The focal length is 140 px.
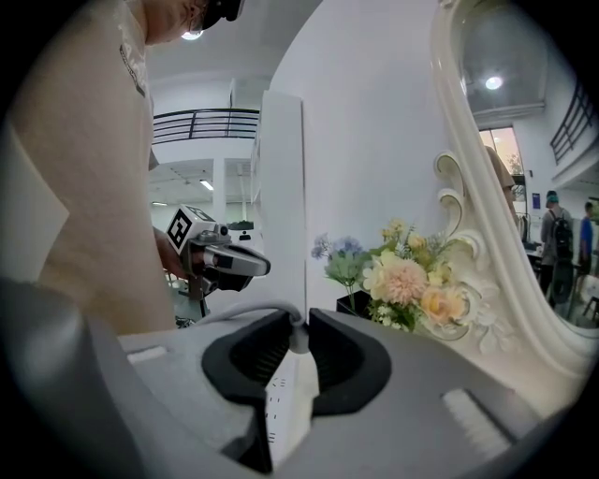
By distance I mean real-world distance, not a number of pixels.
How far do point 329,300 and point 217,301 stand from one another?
646 millimetres

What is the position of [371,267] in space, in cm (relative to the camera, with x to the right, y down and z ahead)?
(15.2, 6.5, 28.4)

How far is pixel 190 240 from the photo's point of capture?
0.191 meters

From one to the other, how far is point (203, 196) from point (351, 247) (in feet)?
16.184

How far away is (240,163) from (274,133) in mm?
2744

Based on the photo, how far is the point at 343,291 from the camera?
0.547 m

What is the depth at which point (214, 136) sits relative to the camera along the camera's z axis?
2464 millimetres

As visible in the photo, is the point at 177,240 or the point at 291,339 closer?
the point at 291,339

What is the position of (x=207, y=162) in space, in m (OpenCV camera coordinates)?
(-2.004, -1.614, 2.529)

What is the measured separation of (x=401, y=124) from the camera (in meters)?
0.250

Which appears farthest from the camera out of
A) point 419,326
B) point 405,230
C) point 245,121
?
point 245,121

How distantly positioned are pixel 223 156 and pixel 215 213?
3.955 ft

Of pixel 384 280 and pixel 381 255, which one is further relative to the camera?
pixel 381 255

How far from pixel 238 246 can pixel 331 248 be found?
0.844 ft

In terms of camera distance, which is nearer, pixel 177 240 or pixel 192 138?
pixel 177 240

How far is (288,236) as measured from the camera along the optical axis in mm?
831

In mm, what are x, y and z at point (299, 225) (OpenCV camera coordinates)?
(-9, -68, 849)

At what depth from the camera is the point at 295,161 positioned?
796 mm

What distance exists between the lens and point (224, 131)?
8.263ft

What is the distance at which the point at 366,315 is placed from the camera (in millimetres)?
265

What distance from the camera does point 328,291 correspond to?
0.662 m

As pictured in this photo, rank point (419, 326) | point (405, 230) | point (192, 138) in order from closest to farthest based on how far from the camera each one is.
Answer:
point (419, 326)
point (405, 230)
point (192, 138)

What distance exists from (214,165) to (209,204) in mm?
2287
